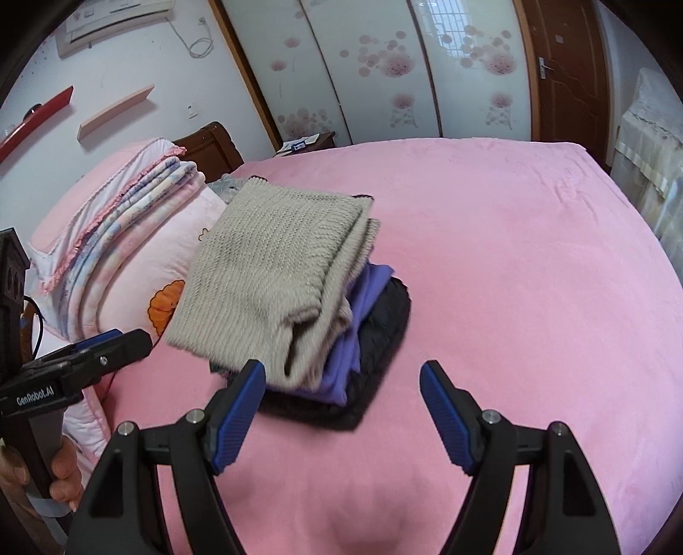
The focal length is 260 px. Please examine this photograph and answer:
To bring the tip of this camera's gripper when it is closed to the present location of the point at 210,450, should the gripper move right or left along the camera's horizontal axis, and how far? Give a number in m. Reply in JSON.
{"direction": "left", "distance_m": 0.044}

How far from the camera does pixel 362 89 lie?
4.702 ft

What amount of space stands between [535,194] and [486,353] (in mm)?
573

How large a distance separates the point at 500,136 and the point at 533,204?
4.196ft

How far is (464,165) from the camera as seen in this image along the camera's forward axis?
31.55 inches

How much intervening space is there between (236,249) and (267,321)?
140 millimetres

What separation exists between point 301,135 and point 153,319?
75.64 inches

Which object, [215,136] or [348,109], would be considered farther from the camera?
[348,109]

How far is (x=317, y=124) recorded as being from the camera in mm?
1767

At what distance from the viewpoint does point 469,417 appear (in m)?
0.079

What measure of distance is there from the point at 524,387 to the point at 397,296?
0.260m

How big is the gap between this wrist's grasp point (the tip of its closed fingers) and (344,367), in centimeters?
19.1

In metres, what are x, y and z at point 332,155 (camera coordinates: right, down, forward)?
(-0.055, -0.713, 1.203)

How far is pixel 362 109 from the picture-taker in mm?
1566

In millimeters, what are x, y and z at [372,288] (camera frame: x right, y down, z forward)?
(43, -8, 383)

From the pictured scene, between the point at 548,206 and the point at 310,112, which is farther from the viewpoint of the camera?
the point at 310,112

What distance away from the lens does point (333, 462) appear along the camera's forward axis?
0.341 meters

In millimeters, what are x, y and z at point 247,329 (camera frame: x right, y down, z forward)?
(-114, 42, 296)

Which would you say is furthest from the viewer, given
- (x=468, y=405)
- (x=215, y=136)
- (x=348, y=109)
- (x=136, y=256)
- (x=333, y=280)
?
(x=348, y=109)

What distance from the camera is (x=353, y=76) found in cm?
135.9

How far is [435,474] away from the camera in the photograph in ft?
0.941

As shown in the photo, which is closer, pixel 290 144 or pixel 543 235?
pixel 543 235

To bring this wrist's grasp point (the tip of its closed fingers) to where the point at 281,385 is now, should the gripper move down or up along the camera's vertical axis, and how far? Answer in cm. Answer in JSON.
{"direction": "down", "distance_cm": 4.7}

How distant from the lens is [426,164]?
2.865 ft

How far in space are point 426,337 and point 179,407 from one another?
55.3 centimetres

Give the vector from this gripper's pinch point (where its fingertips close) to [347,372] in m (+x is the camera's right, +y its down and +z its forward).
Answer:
(0.004, 0.059, 0.183)

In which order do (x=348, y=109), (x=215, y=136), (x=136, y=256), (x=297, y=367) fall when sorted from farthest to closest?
(x=348, y=109)
(x=215, y=136)
(x=136, y=256)
(x=297, y=367)
